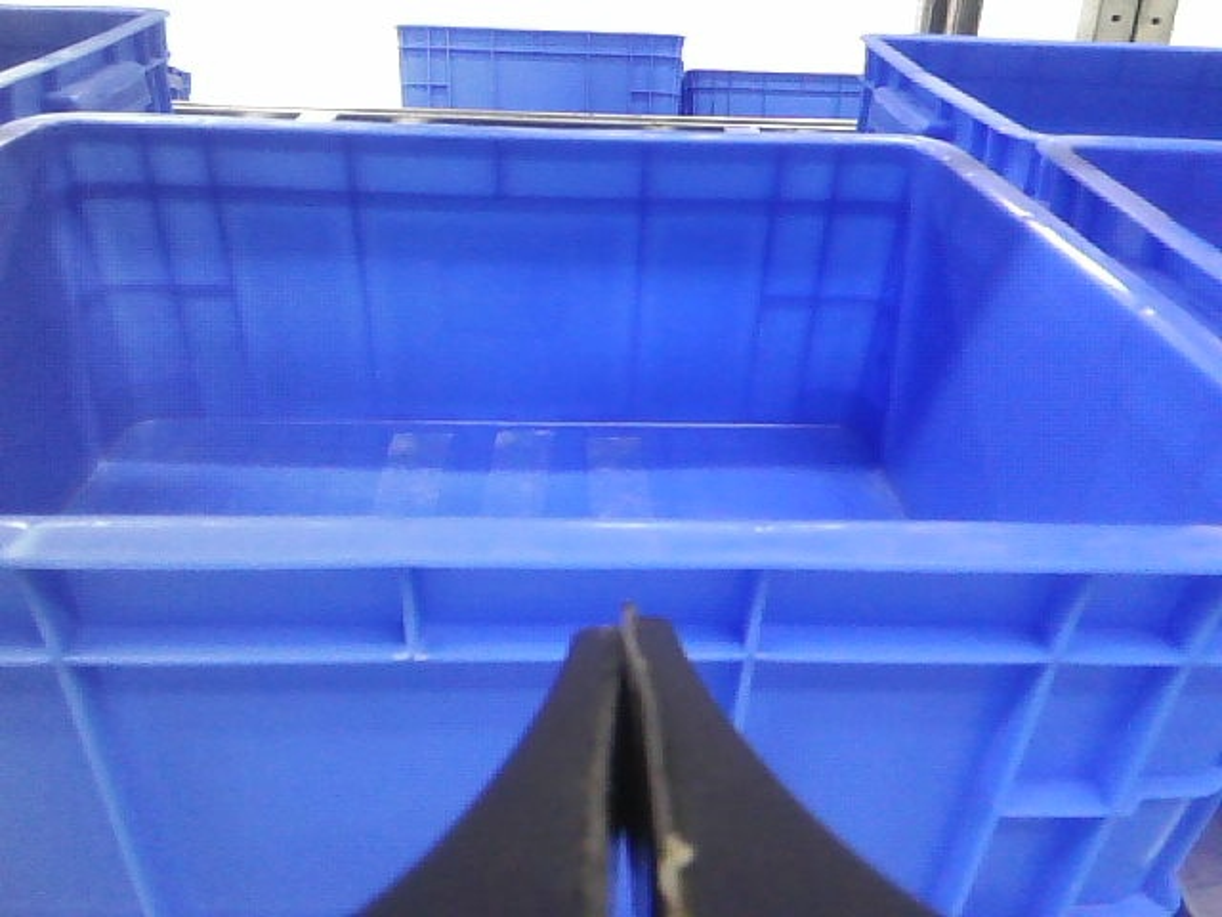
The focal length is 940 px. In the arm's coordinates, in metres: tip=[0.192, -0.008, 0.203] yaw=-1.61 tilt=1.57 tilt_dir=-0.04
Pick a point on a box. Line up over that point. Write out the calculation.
Box: pixel (478, 543)
Where the gripper would land: (626, 804)
Offset right in the picture ≈ -0.026 m
Offset up in the picture ≈ 0.059 m
Picture right, in the arm's axes = (cos(yaw), sin(yaw)) = (cos(-1.61), sin(-1.61)) = (-0.039, -0.999)
Picture up, in the arm's axes = (-sin(yaw), cos(yaw)) = (0.999, -0.039)
Move = offset right · picture right + offset up · picture up = -0.026 · (-0.039, -0.999) + 0.059 · (0.999, -0.039) = (0.060, 0.024) m
New position = tip + move = (0.192, -0.008) + (0.060, 0.024) = (0.252, 0.016) m
Distance to move = √(0.060² + 0.024²) = 0.065 m
Lined up before the move (within 0.02 m)? 0.065 ≥ 0.02, so no
